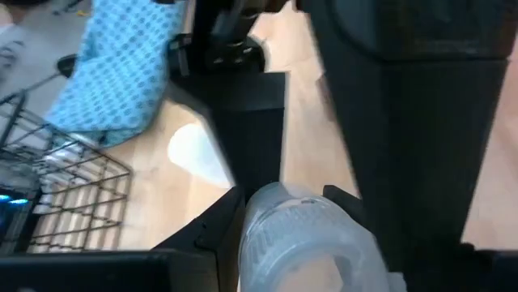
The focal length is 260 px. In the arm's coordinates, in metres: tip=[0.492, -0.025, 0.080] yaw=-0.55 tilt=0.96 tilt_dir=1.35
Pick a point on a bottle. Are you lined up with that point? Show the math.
Bottle: pixel (303, 238)
Going straight down, the gripper lands at: (285, 194)
Gap right in the picture ≈ 0.015 m
Gap up in the picture ≈ -0.025 m
Picture right, in the arm's axes = (cos(yaw), sin(yaw)) = (cos(-0.55), sin(-0.55)) = (0.853, -0.523)
Picture up, in the arm's axes = (-sin(yaw), cos(yaw)) = (0.523, 0.853)
Move = gap right * picture right + gap up * picture up = 0.015 * (0.853, -0.523) + (-0.025) * (0.523, 0.853) = (0.000, -0.029) m
New position = tip + move = (0.492, -0.025) + (0.000, -0.029) = (0.492, -0.054) m
Length of the move = sqrt(0.000^2 + (-0.029)^2) = 0.029 m
Lined up (within 0.02 m)? 0.029 >= 0.02, so no
